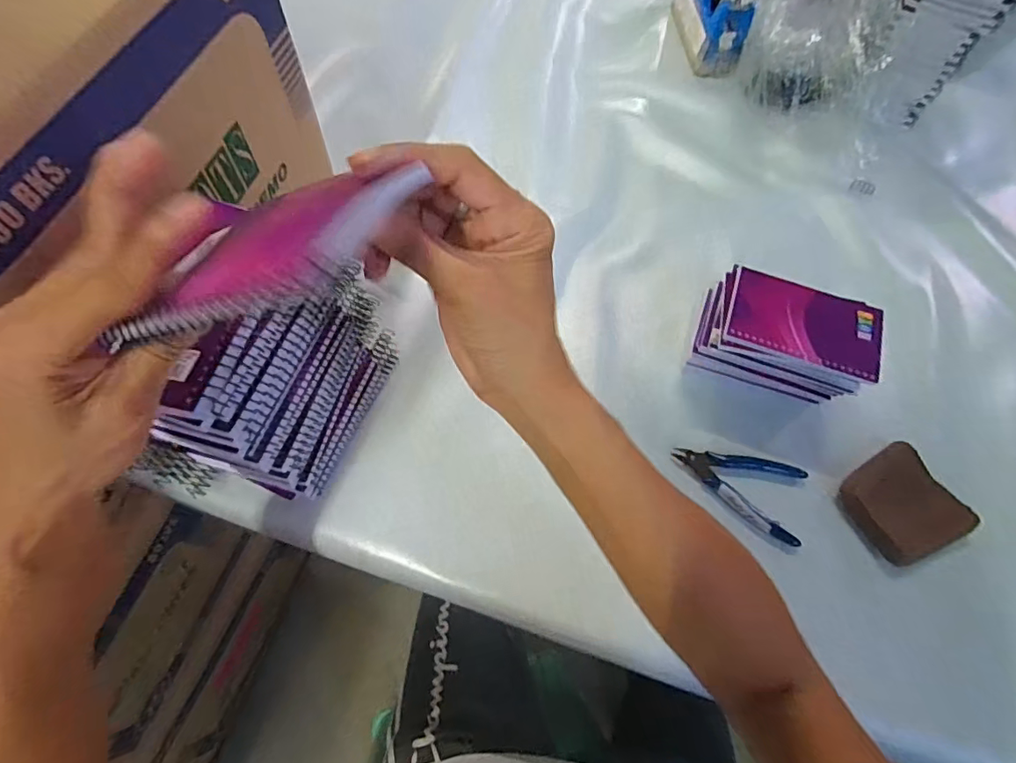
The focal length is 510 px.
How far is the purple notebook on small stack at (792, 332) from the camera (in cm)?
45.5
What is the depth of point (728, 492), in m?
0.460
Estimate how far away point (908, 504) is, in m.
0.446
